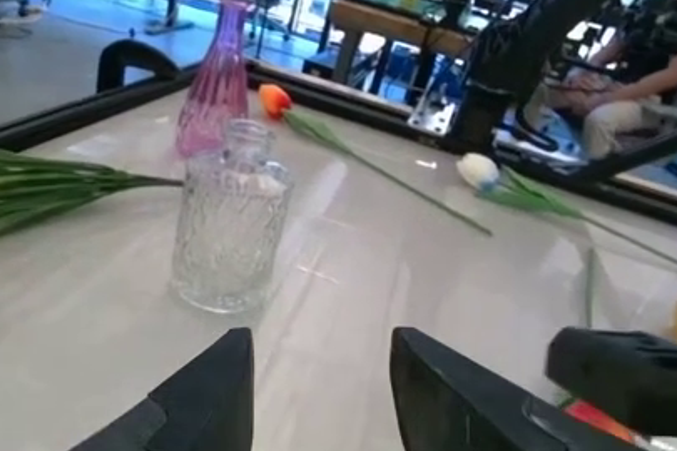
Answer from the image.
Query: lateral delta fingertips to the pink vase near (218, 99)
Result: Close to 60 millimeters left.
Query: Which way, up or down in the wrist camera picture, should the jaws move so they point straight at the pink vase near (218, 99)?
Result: Up, in the image.
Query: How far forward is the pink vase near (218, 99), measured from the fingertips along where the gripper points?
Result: 414 millimeters ahead.
